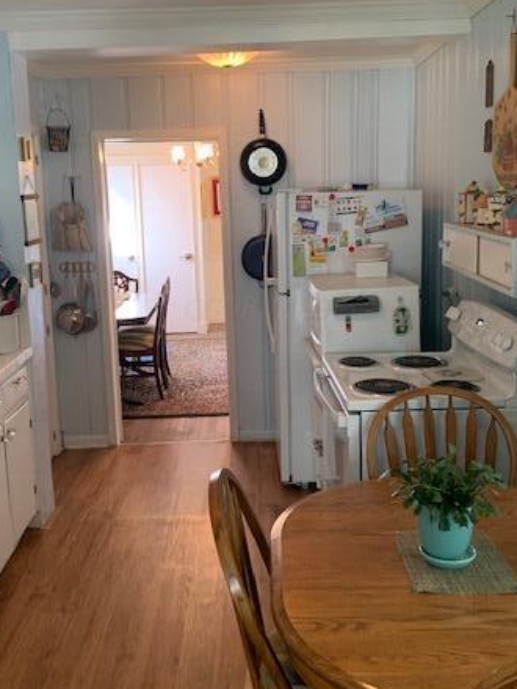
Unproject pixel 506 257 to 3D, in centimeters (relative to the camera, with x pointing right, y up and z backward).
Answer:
(81, 29, -244)

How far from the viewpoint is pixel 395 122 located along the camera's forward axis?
4.55 meters

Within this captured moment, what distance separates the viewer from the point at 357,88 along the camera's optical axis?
178 inches

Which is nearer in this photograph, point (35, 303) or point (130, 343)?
point (35, 303)

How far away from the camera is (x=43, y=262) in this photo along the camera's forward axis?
443 cm

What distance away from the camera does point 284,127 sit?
179 inches

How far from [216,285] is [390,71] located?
4350 mm

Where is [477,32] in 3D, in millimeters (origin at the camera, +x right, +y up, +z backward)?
(934, 1336, -3139)

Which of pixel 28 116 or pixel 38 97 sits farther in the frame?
pixel 38 97

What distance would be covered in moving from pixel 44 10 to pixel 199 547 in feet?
8.13

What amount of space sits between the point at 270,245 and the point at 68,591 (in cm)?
221

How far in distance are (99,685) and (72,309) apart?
2.63 m

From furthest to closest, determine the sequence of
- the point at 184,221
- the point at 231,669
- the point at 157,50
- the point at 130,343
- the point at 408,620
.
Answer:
the point at 184,221
the point at 130,343
the point at 157,50
the point at 231,669
the point at 408,620

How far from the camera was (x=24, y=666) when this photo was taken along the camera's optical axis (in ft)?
8.75

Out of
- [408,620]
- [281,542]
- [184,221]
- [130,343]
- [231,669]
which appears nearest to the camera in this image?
[408,620]

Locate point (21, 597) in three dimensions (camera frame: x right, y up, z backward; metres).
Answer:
(-0.97, -1.03, -3.11)

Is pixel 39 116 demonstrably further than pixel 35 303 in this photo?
Yes

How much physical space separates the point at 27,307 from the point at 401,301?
68.1 inches

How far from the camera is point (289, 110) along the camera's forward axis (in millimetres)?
4529

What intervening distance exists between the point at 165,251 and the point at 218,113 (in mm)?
3715

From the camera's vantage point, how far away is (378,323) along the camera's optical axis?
3405 millimetres

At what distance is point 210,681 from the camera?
2.56 m

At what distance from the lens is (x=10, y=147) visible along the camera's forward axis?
3372 mm
